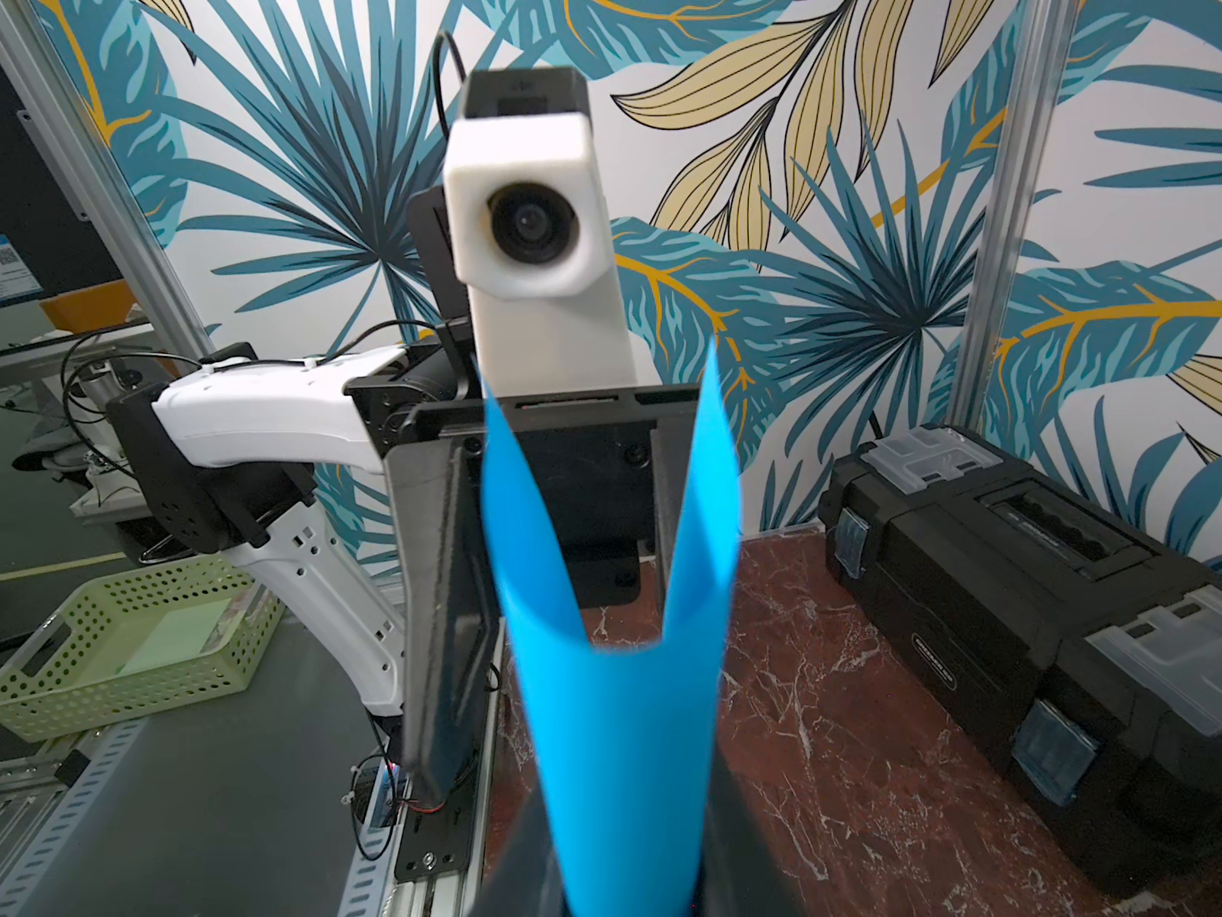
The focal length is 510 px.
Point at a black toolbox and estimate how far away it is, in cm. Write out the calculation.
Position in the image: (1060, 620)
Opposite edges: (1010, 781), (1150, 538)
Apparent span = √((1150 − 1010)² + (781 − 538)²) = 280 px
Physical span ≈ 24.2 cm
Distance = focal length × physical span / apparent span = 510 × 24.2 / 280 = 44.1 cm
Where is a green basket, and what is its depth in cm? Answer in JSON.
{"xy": [124, 635], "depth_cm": 78.9}
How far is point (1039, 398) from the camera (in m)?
0.667
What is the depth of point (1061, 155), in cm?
57.9
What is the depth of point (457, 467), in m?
0.131
